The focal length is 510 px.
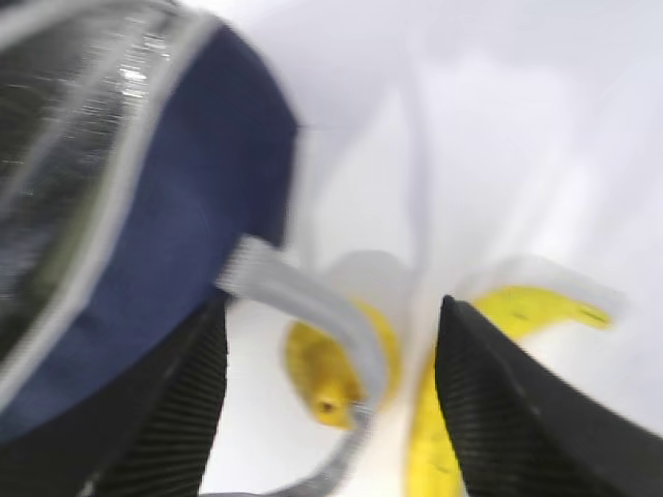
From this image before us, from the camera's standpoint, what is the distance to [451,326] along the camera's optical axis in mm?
107

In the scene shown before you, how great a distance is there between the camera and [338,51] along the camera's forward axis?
1.448 feet

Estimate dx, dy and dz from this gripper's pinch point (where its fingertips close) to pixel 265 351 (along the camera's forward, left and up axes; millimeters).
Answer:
(277, 52, -70)

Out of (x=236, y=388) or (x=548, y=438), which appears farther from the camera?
(x=236, y=388)

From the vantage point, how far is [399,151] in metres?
0.39

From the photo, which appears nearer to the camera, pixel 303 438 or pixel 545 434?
pixel 545 434

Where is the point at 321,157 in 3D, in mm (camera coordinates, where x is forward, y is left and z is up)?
(417, 10, 59)

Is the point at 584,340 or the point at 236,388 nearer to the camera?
the point at 584,340

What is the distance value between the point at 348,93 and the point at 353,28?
6.3 centimetres

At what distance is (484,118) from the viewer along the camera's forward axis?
362 mm

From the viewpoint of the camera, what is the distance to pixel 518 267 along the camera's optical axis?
0.33 metres

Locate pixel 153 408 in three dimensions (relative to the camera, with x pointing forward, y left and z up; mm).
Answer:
(77, 27, -27)

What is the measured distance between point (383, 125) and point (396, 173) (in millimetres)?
43

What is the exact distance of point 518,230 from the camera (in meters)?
0.33

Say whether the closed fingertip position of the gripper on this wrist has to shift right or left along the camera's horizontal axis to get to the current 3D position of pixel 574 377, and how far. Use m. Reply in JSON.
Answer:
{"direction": "right", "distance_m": 0.140}

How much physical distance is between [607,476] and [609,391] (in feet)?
0.88

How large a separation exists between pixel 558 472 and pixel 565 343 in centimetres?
26.7

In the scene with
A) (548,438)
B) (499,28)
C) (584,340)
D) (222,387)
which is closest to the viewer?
(548,438)

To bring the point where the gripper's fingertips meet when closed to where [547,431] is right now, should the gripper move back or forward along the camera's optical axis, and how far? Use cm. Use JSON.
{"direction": "back", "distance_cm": 5.1}

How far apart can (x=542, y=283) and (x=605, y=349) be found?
0.05 m

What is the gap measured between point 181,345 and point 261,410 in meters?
0.32

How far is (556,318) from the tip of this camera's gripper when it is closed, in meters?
0.23

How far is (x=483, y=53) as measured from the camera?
0.38 metres

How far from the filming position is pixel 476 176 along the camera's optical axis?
0.35 meters

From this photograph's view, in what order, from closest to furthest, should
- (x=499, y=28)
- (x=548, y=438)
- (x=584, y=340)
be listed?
(x=548, y=438), (x=584, y=340), (x=499, y=28)

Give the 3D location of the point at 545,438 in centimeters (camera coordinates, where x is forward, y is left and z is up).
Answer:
(6.8, -2.8, -2.8)

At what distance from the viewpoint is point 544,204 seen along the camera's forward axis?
328 mm
